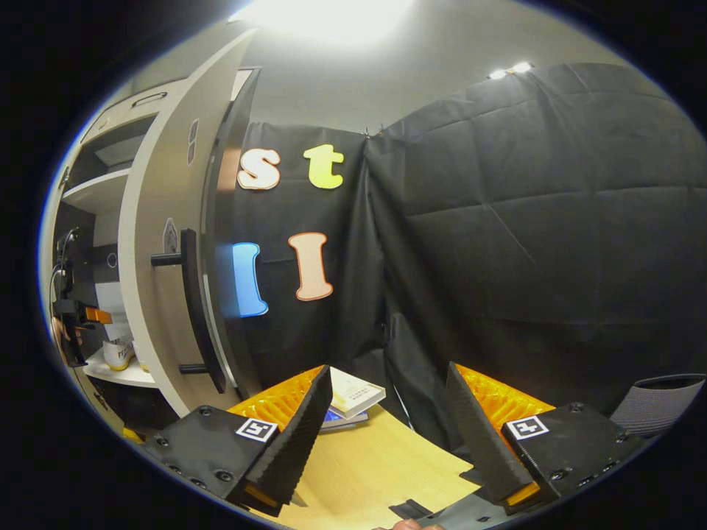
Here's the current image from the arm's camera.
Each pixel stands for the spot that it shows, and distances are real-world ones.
(1) What is the direct line distance between the spot at pixel (281, 410) and the spot at pixel (249, 350)?
Solution: ~33.3 inches
(2) What distance separates the spot at pixel (213, 313) from the camera?
Solution: ~12.6 inches
(3) what's the real distance the spot at pixel (543, 135) to the spot at pixel (213, 313)
Solution: ~34.9 inches
(4) please estimate depth for the spot at pixel (543, 135)
Solution: ~15.1 inches
